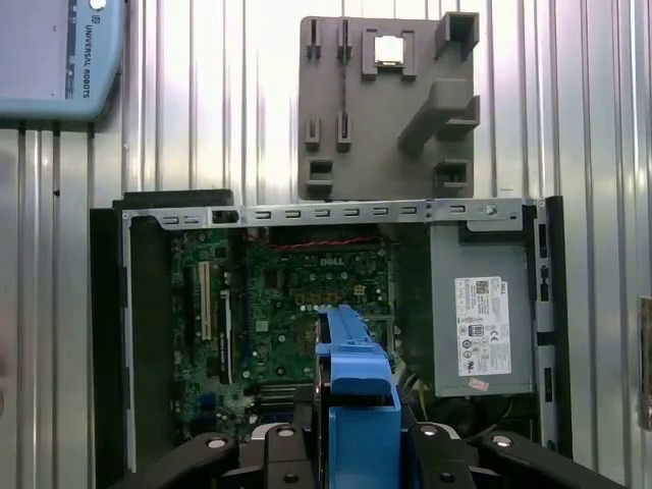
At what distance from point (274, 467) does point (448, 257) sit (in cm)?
25.7

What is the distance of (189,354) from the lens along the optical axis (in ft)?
1.480

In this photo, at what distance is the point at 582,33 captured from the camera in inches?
19.60

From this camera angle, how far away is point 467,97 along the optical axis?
33.8 centimetres

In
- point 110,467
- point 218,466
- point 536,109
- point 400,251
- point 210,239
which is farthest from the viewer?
point 536,109

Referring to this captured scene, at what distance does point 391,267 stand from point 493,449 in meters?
0.359

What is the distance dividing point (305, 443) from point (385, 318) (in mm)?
344

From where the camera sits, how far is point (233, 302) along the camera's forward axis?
392 millimetres

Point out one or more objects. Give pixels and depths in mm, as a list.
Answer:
- grey power supply (478,306): 321 mm

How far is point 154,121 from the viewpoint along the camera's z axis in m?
0.477

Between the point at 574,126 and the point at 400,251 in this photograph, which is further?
the point at 574,126

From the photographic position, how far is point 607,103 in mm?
495

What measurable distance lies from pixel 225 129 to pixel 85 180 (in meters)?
0.176

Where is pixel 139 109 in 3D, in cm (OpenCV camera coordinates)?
(-21.9, -16.6, 47.7)

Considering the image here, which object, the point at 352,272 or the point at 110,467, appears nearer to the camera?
the point at 110,467

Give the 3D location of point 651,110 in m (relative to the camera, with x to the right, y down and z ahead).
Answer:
(0.409, -0.173, 0.499)

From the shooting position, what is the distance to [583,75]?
49.6cm

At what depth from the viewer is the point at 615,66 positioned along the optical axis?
0.498 m
